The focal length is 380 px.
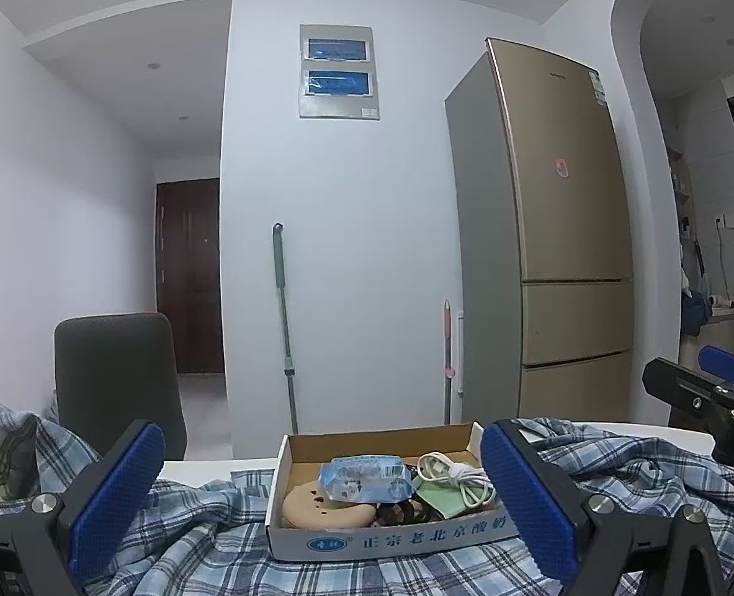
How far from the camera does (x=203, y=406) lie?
116.00 inches

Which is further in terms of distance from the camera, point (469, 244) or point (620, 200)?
point (469, 244)

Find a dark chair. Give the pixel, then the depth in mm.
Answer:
(116, 377), 867 mm

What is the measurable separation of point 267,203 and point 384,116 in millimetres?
626

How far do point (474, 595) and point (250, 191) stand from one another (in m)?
1.462

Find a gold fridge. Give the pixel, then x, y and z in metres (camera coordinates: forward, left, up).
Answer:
(554, 240), at (1.088, -0.592, 0.182)

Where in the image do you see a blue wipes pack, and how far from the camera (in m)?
(366,479), 0.283 m

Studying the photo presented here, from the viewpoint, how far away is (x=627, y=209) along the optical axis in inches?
45.51

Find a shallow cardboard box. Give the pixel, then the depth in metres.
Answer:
(386, 541), 0.266 metres

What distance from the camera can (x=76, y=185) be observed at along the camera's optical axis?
2.066 m

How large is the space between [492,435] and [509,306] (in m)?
1.152

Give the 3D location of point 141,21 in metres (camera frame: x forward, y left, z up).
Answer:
(1.430, 1.191, 1.584)

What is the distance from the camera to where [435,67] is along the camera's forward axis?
5.079 ft

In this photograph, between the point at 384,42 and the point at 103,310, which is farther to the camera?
the point at 103,310

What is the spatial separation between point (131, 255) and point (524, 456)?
3839 millimetres

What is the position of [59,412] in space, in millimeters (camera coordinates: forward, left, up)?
(794, 875, -328)

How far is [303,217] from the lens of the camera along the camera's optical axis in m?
1.453

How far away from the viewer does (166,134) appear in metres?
3.164

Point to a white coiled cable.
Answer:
[455,476]

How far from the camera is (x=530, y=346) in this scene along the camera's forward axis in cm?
109.2

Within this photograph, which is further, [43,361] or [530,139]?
[43,361]

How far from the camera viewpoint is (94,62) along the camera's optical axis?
5.381ft
